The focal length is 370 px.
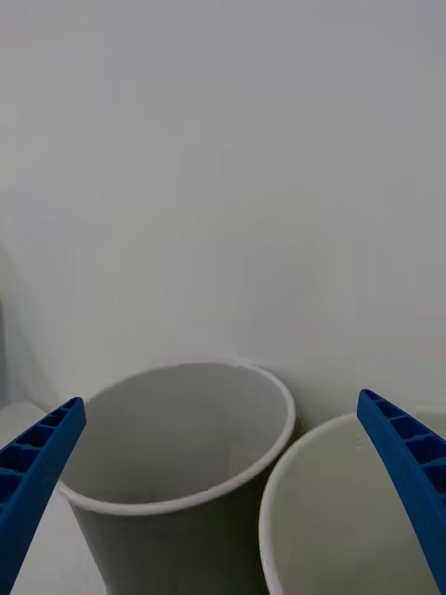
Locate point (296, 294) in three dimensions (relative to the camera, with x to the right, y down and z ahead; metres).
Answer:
(0.068, -0.004, 0.331)

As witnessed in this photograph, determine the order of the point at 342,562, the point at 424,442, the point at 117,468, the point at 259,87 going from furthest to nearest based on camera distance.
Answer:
the point at 117,468 > the point at 259,87 > the point at 342,562 > the point at 424,442

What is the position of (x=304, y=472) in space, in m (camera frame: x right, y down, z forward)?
(0.056, 0.118, 0.244)

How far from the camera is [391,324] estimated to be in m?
0.279

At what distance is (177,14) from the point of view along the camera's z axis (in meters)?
0.327

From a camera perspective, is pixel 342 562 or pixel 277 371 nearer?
pixel 342 562

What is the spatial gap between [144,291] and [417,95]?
1.148 ft

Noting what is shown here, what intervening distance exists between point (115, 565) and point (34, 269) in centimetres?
53.2

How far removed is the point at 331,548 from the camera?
0.813ft

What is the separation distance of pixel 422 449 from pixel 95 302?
20.12 inches

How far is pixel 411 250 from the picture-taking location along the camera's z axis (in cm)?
25.6

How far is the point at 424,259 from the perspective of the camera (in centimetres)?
25.2

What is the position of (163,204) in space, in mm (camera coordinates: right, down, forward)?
(-64, -105, 405)

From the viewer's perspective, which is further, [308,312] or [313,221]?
[308,312]

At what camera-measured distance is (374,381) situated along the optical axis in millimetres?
303

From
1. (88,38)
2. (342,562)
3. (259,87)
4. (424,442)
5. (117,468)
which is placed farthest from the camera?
(88,38)

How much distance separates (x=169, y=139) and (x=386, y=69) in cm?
21.1

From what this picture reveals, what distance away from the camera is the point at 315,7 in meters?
0.257

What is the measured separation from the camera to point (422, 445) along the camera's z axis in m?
0.113

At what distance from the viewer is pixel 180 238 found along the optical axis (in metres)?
0.405

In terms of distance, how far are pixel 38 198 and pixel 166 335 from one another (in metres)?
0.318

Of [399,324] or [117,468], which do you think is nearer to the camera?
[399,324]

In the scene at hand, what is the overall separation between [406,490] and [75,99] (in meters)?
0.514
